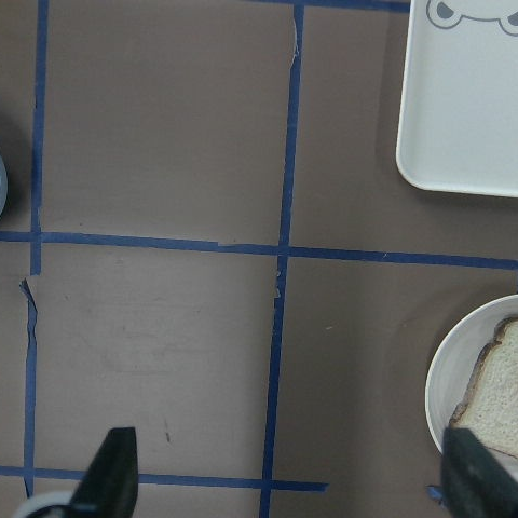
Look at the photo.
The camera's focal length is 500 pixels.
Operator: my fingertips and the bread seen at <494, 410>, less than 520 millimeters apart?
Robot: yes
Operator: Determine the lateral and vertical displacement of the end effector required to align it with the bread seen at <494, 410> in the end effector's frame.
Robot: 227 millimeters right, 125 millimeters down
